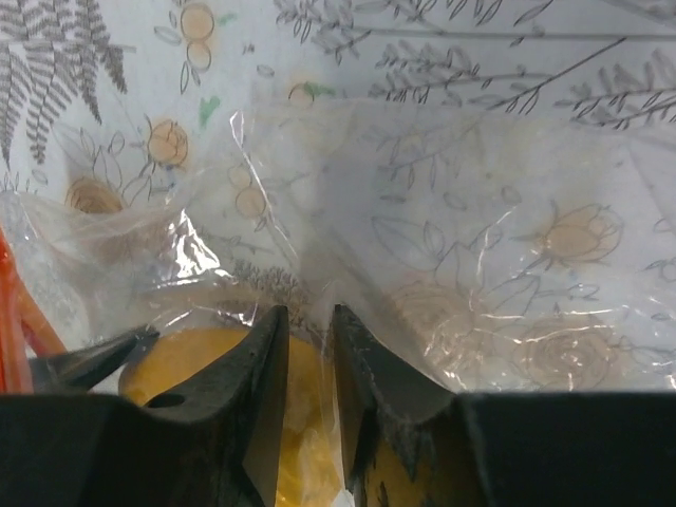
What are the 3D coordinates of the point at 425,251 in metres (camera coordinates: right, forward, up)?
(0.028, 0.148, 0.000)

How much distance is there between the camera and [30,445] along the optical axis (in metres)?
0.030

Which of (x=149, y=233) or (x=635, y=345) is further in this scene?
(x=149, y=233)

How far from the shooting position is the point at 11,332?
0.152 metres

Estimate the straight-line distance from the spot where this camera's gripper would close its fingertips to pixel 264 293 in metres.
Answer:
0.035

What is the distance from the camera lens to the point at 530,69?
120 mm

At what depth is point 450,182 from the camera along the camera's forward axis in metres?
0.137

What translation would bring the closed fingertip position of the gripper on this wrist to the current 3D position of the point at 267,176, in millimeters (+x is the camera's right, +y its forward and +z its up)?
(-15, 9, 46)

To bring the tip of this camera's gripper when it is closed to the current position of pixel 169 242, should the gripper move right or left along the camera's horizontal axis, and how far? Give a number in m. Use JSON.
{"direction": "left", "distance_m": 0.060}

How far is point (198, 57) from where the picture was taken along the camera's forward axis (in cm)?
15.0

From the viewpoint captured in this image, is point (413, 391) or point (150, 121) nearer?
point (413, 391)

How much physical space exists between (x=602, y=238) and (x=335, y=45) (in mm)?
93

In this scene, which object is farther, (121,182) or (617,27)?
(121,182)

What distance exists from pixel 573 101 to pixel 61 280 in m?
0.225

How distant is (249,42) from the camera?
5.60 inches

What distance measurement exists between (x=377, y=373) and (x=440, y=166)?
0.072m

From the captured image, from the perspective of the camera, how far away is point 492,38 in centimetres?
12.0

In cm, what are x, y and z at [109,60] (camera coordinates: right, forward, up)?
(-8.4, 16.3, 7.1)

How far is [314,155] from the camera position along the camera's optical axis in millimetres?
149

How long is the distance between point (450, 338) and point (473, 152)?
0.062 meters

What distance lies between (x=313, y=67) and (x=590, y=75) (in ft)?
0.245

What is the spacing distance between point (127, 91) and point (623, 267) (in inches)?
6.81

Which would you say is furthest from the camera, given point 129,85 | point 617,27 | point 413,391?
point 129,85

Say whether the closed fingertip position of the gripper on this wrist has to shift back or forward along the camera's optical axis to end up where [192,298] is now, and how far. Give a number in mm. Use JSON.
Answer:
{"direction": "forward", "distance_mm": 43}

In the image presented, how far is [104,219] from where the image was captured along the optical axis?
193mm

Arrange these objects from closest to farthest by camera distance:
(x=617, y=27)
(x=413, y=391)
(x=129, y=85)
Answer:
(x=413, y=391)
(x=617, y=27)
(x=129, y=85)

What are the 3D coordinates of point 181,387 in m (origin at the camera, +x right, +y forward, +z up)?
(-0.029, 0.081, -0.024)
